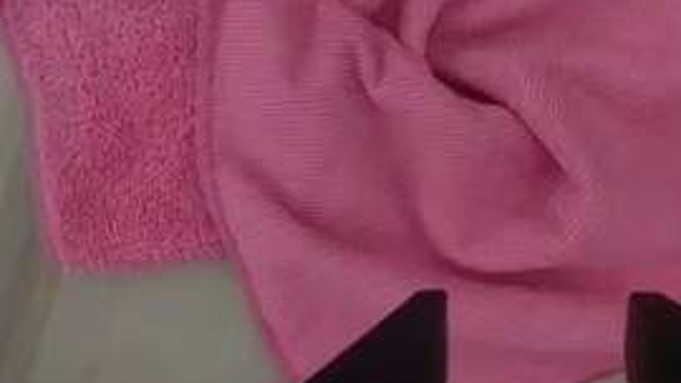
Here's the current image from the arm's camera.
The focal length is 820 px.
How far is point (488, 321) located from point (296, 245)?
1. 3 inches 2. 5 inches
1
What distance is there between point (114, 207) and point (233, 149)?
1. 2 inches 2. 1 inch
1
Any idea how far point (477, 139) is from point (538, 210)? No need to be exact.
1 inch
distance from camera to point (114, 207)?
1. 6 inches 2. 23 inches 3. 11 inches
3
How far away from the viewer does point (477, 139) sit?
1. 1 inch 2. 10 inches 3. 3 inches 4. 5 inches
2
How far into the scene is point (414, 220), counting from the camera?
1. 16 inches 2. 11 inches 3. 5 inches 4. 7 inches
2
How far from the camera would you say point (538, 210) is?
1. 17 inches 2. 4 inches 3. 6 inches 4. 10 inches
4
